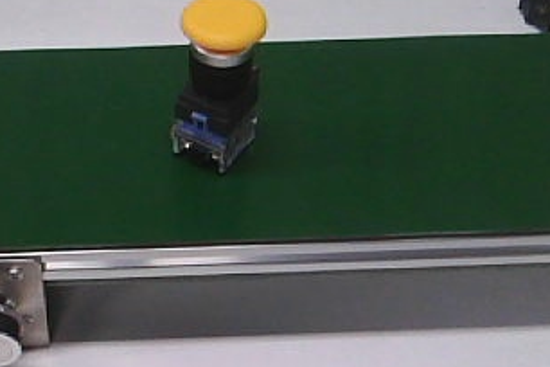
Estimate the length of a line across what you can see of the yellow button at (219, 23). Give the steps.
Real size ≈ 3.7 cm
Edge pixels: (182, 23), (266, 23)
Apparent size = 266 - 182 = 84 px
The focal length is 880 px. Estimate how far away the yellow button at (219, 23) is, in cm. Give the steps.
Distance = focal length * real size / apparent size = 880 * 3.7 / 84 = 38.8 cm
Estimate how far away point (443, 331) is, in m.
0.46
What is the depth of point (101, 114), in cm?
45.8
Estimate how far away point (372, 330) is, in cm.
46.1
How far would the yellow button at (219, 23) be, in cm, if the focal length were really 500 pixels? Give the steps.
Distance = focal length * real size / apparent size = 500 * 3.7 / 84 = 22.0 cm
